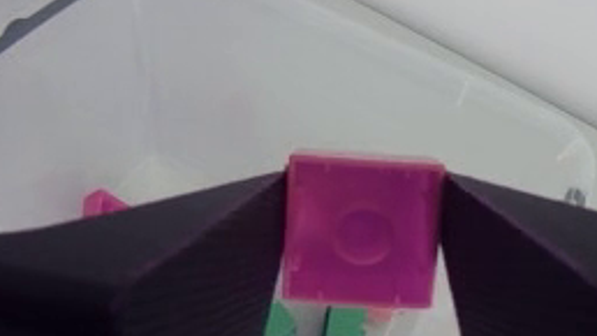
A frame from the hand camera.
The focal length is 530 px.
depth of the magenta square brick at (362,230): 0.11 meters.
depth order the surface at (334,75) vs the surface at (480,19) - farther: The surface at (480,19).
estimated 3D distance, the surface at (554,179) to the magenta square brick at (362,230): 0.16 meters.
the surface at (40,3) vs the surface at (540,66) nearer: The surface at (40,3).
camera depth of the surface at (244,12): 0.28 meters.
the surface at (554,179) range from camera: 0.23 meters.
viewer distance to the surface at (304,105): 0.30 meters.
